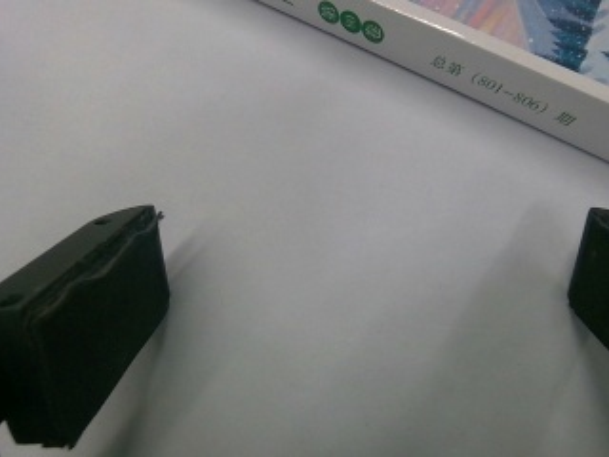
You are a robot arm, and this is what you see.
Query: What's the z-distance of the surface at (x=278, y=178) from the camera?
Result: 0.11 m
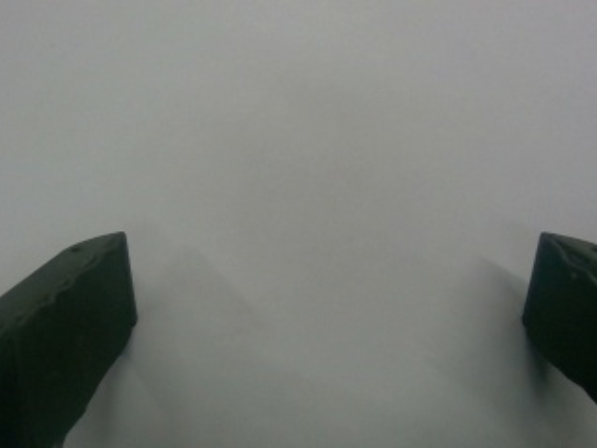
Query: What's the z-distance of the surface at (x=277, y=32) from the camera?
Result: 0.14 m
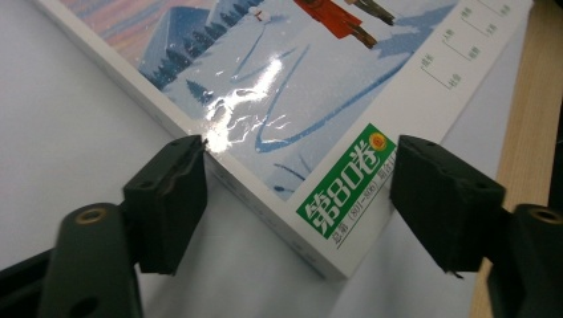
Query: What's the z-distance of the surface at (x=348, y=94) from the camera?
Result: 0.12 m
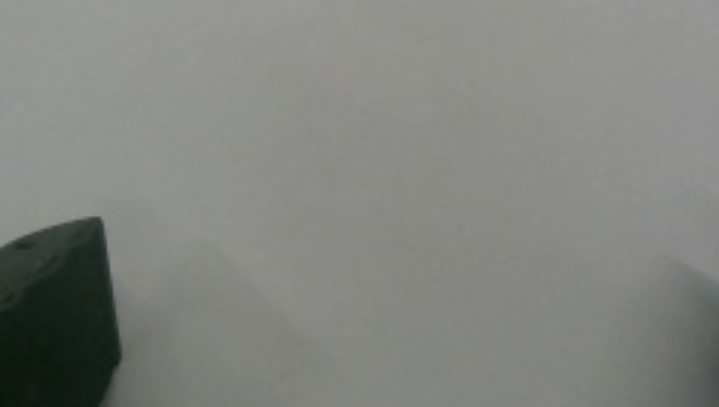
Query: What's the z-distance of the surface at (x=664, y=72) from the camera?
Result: 0.12 m
